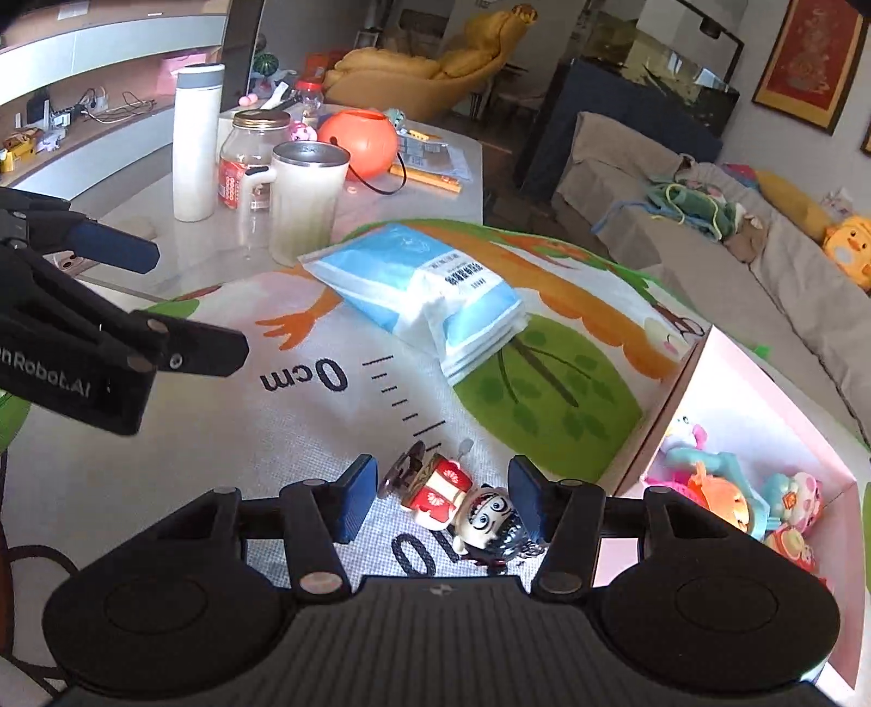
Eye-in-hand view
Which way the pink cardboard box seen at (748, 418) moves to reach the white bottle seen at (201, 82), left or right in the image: left.
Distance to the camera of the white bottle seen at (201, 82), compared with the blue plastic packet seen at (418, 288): farther.
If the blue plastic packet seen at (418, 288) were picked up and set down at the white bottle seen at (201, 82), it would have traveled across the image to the left.
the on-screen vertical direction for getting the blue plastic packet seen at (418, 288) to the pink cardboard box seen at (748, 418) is down
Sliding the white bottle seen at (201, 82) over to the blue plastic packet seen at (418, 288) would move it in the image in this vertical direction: down.
